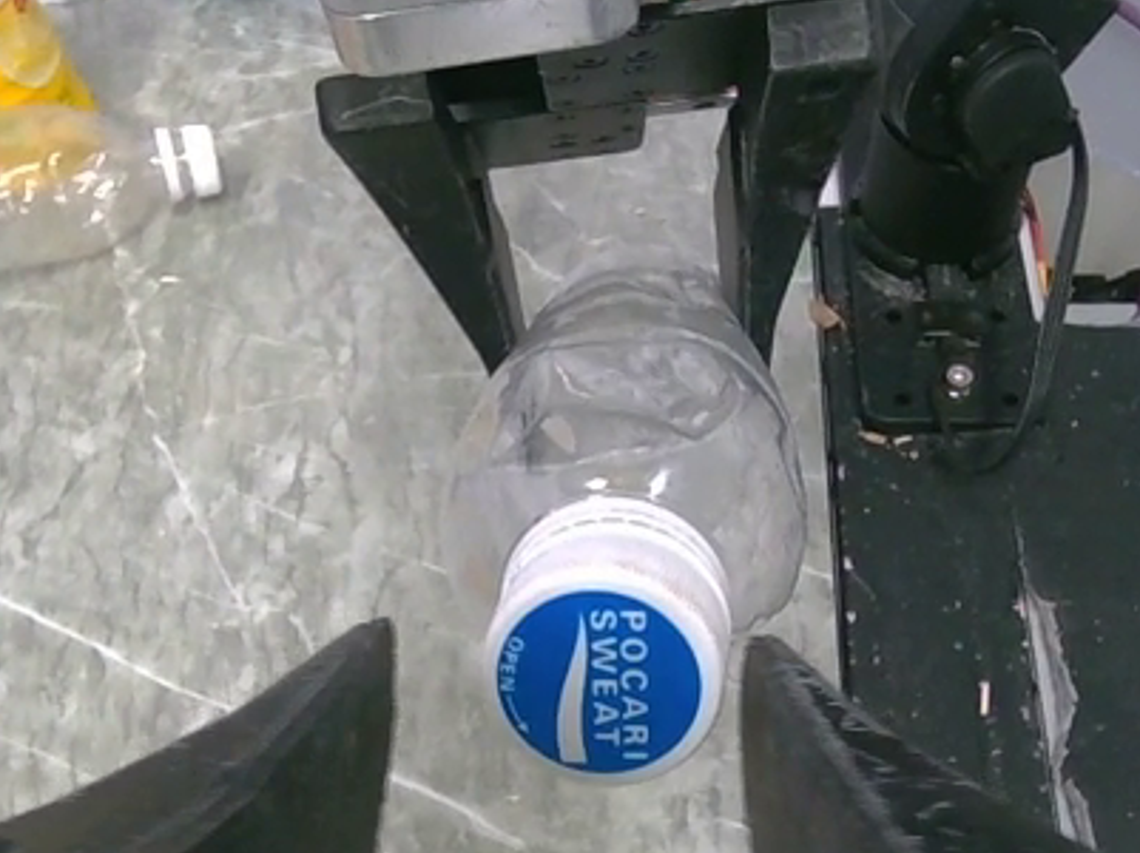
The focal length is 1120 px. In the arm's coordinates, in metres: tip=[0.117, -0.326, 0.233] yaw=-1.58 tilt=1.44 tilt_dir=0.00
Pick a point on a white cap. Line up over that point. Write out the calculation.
White cap: pixel (606, 641)
Spot straight below the gripper: (569, 659)
Gap right in the picture ≈ 0.007 m
Gap up in the picture ≈ -0.007 m
Picture right, in the arm's axes = (cos(yaw), sin(yaw)) = (cos(-1.58), sin(-1.58)) = (-0.009, -1.000)
Picture up, in the arm's axes = (-sin(yaw), cos(yaw)) = (1.000, -0.009)
Move = gap right * picture right + gap up * picture up = 0.007 * (-0.009, -1.000) + (-0.007) * (1.000, -0.009) = (-0.007, -0.007) m
Target = tip + move = (0.117, -0.326) + (-0.007, -0.007) = (0.110, -0.333) m
Distance to move = sqrt((-0.007)^2 + (-0.007)^2) = 0.010 m
Lined up to begin with (within 0.02 m)? 0.010 < 0.02, so yes
